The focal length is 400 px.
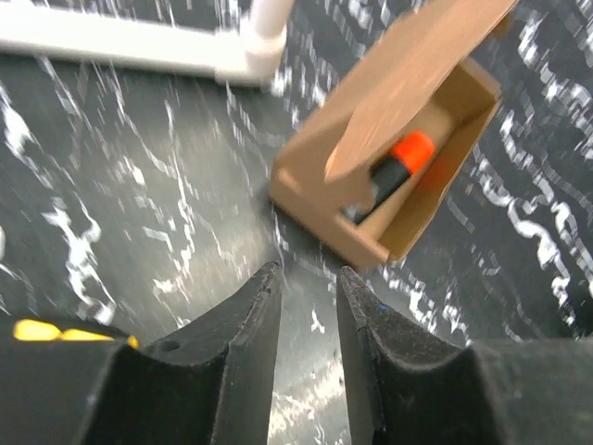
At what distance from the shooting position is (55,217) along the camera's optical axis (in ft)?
0.88

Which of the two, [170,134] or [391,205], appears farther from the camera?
[391,205]

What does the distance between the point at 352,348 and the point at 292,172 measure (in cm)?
17.7

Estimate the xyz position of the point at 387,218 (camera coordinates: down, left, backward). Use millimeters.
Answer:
(-3, -74, -321)

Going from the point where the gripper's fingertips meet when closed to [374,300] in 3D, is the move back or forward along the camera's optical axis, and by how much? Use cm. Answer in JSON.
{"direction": "back", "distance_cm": 4.4}

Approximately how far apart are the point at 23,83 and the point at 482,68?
39.8 cm

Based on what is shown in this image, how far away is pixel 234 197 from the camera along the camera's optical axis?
29.8 cm

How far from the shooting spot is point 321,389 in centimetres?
27.4

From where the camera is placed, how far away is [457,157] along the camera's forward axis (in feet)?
1.03

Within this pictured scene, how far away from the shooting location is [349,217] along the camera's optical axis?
295 mm

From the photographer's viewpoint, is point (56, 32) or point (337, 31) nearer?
point (56, 32)

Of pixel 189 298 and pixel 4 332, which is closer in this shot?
pixel 4 332

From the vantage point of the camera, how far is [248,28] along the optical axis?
0.904 ft

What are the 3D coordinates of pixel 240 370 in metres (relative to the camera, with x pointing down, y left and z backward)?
(0.026, 0.010, -0.071)

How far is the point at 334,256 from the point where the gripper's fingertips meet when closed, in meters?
0.16

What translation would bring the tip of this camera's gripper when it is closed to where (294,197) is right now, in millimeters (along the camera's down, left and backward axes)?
(-36, 5, -123)

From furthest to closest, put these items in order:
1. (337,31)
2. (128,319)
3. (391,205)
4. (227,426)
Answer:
(337,31), (391,205), (128,319), (227,426)

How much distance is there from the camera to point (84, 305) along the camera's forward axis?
0.841ft

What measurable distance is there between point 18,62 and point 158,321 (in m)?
0.21

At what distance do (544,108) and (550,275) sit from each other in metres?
0.18

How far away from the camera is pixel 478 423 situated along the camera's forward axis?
32mm

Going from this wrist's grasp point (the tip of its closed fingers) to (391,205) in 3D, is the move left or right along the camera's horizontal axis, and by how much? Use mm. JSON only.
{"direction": "right", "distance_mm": 74}

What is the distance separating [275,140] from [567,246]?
284 mm

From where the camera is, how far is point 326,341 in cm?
28.4

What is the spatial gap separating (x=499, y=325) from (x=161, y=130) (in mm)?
307

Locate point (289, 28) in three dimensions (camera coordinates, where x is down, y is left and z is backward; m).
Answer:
(-0.171, 0.006, -0.353)

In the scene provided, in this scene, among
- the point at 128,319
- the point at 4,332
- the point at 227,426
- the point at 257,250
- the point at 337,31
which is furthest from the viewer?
the point at 337,31
